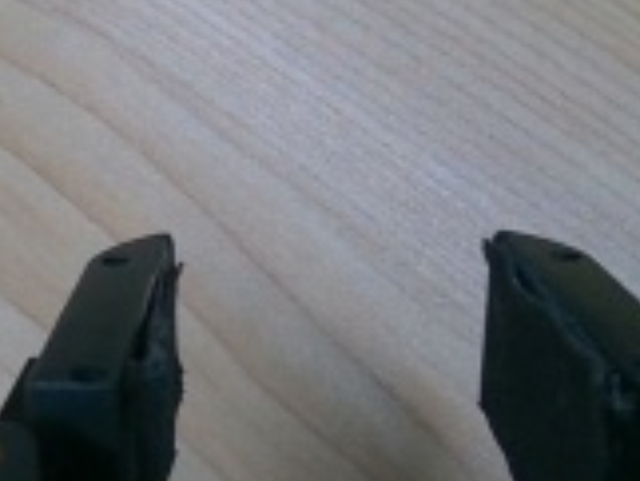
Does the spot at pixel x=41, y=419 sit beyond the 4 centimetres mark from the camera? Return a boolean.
True
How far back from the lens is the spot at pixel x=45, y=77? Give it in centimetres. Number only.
14.9
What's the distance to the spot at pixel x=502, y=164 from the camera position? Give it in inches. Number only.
5.6
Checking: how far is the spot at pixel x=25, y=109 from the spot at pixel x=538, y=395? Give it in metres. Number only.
0.101
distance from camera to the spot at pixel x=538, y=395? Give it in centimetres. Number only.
8.7
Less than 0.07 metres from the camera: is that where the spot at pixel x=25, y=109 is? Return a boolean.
False
